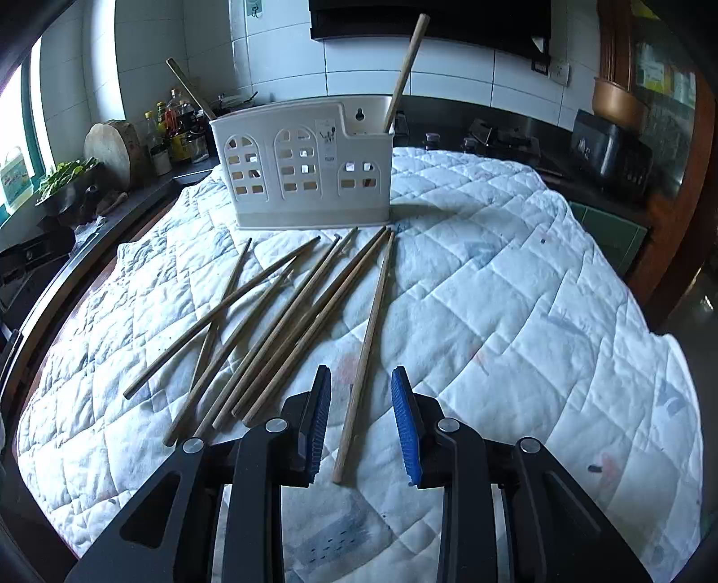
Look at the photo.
1. Which of the spot at [298, 390] and the spot at [346, 282] is the camera farther from?
The spot at [346, 282].
2. Point to the cream plastic utensil holder, then give the depth in centimeters. If it isn't there, say 'skip'.
[305, 166], 25.2 centimetres
